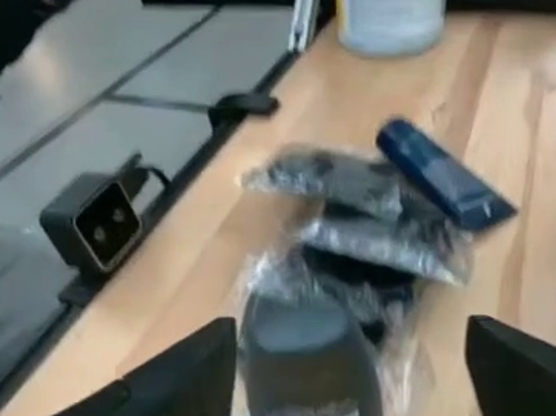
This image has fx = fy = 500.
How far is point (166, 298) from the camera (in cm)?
29.1
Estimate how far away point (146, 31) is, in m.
2.993
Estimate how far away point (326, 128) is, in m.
0.403
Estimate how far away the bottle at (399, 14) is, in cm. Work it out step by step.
True size ~ 10.3 cm
Endpoints: (337, 14), (444, 14)
Size in the image = 444 - 337 = 107 px
Distance = focal length * true size / size in the image = 500 * 10.3 / 107 = 48.1 cm
